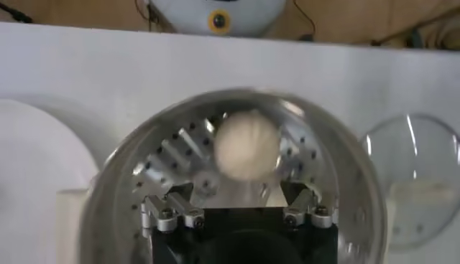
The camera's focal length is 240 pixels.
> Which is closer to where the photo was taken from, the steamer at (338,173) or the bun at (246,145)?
the bun
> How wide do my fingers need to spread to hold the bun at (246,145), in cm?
approximately 7.1 cm
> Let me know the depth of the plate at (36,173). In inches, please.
approximately 15.3 in
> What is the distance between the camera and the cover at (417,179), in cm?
approximately 48.4 cm
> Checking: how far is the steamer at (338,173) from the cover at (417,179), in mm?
approximately 327 mm
